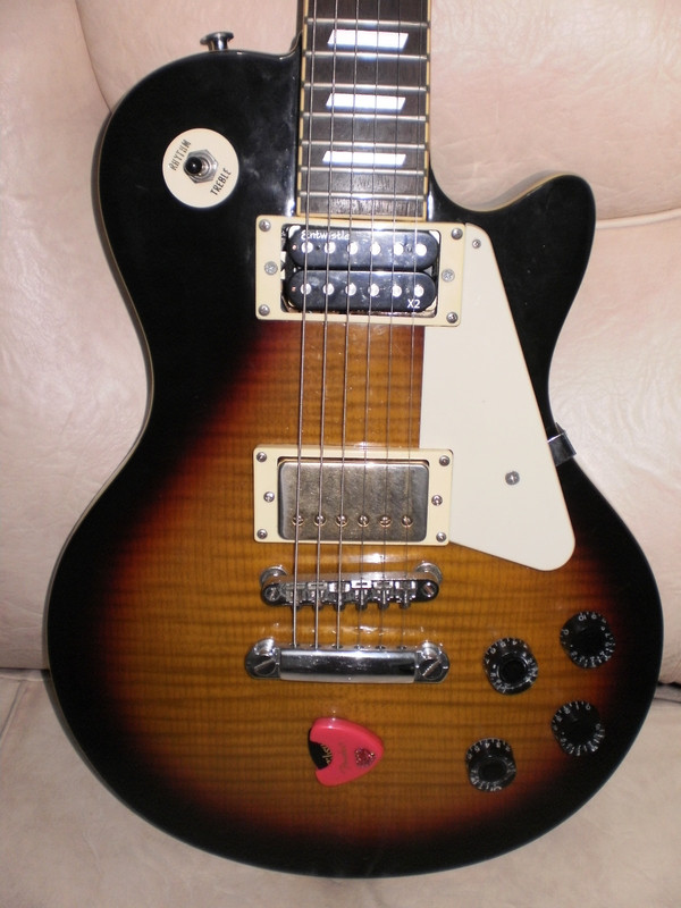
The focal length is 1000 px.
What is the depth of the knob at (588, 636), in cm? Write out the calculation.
Opposite edges: (588, 611), (588, 669)
Actual size ≈ 2.8 cm
Apparent size = 669 - 611 = 58 px
Depth = focal length * actual size / apparent size = 1000 * 2.8 / 58 = 48.3 cm
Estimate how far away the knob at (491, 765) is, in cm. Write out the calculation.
Opposite edges: (491, 738), (491, 792)
Actual size ≈ 2.7 cm
Apparent size = 792 - 738 = 54 px
Depth = focal length * actual size / apparent size = 1000 * 2.7 / 54 = 50.0 cm
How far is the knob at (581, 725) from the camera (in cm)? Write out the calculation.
Opposite edges: (578, 700), (578, 757)
Actual size ≈ 2.8 cm
Apparent size = 757 - 700 = 57 px
Depth = focal length * actual size / apparent size = 1000 * 2.8 / 57 = 49.1 cm
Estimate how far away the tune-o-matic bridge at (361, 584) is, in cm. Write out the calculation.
Opposite edges: (260, 587), (441, 584)
Actual size ≈ 8.6 cm
Apparent size = sqrt((441 - 260)^2 + (587 - 584)^2) = 181 px
Depth = focal length * actual size / apparent size = 1000 * 8.6 / 181 = 47.5 cm
